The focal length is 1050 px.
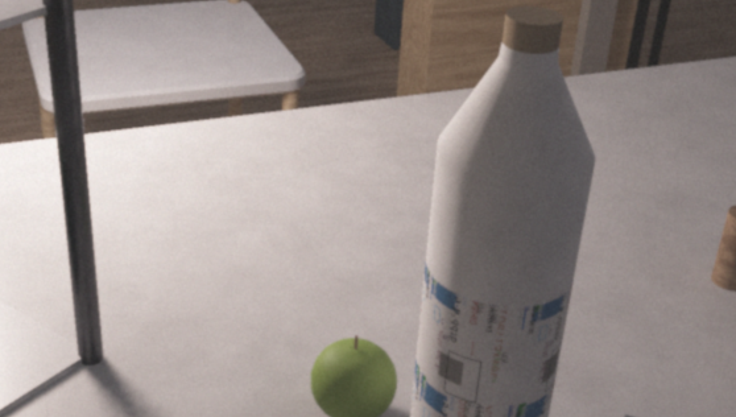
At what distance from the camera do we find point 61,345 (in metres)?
0.783

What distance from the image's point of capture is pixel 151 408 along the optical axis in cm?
73.5

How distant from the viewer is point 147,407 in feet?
2.416

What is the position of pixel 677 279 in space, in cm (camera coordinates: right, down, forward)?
(26.8, 6.1, 92.7)

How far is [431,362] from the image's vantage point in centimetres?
64.2

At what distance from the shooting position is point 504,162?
561 mm

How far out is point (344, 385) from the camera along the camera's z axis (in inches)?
27.69

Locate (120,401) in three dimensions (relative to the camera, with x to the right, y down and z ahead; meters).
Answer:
(-0.176, 0.138, 0.739)

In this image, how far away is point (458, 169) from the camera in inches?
22.61

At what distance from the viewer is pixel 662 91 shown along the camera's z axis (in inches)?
51.09

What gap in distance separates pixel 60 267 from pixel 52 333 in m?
0.103

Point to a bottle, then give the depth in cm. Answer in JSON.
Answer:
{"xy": [499, 271], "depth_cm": 58.7}
